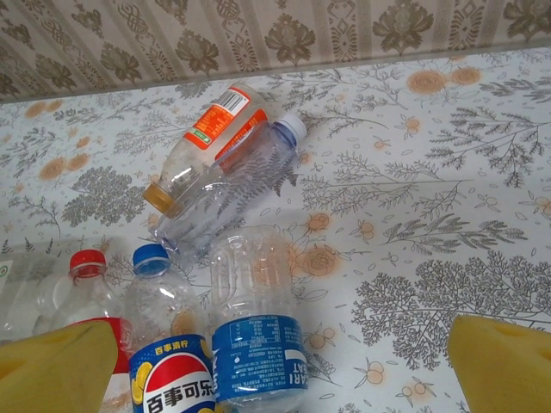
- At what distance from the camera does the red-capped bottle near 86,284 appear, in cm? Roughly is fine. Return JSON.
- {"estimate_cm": 30}
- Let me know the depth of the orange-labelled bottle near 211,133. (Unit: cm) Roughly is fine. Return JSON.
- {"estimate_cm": 34}
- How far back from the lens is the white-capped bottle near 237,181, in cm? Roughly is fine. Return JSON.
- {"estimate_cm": 35}
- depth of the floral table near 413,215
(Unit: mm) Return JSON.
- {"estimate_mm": 297}
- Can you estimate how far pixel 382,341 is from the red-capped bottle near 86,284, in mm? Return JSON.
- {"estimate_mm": 261}
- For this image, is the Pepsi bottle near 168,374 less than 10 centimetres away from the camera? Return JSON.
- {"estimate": false}
